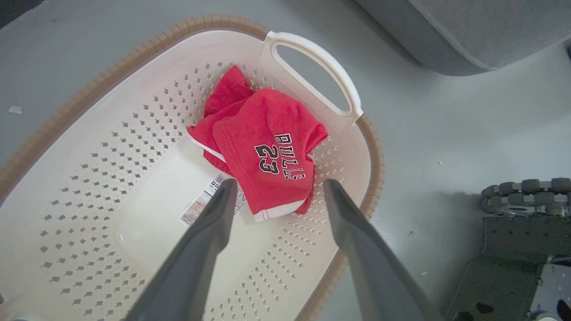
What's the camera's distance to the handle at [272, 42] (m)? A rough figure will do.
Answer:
0.19m
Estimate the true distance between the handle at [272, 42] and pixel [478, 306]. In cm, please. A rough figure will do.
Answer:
44cm
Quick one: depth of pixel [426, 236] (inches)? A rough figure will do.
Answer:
16in
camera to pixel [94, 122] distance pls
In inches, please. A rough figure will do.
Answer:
7in
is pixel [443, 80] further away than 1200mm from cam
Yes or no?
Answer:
No
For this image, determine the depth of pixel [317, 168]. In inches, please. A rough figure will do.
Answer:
10in
